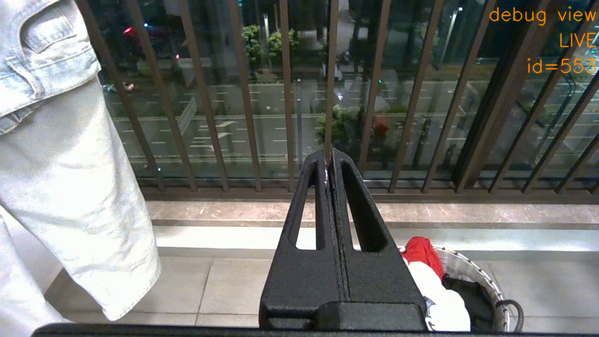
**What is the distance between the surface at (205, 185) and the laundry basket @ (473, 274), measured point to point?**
0.981 m

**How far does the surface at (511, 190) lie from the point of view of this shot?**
1.159 m

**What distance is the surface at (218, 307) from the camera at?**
1.189 m

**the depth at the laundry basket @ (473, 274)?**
0.915 m

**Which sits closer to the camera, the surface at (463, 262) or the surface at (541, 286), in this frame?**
the surface at (463, 262)

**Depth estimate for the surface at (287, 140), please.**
1.018 m

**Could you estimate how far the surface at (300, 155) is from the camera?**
1.081 m

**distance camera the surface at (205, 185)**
1.200 m

